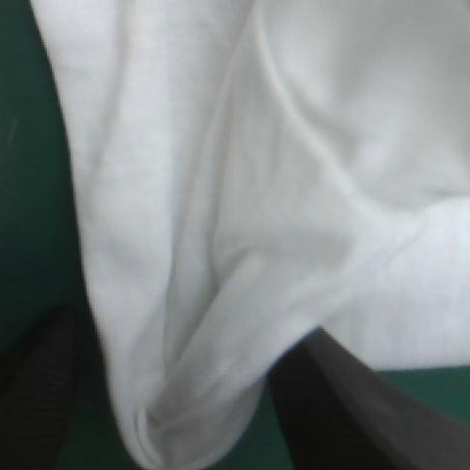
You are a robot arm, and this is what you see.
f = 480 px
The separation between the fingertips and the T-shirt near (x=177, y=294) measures 0.011 metres.
